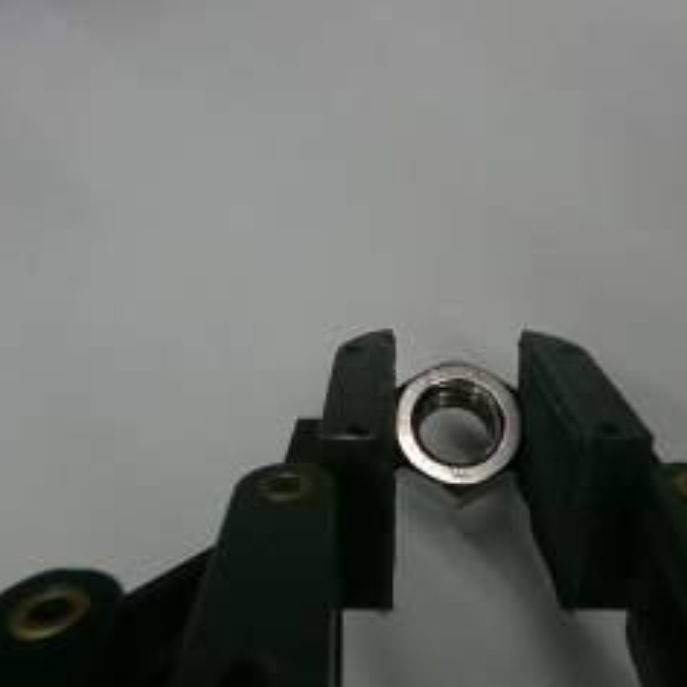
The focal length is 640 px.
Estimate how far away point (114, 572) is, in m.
0.114
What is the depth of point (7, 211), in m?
0.161
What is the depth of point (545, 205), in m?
0.143
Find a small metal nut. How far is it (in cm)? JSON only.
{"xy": [458, 385], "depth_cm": 9.3}
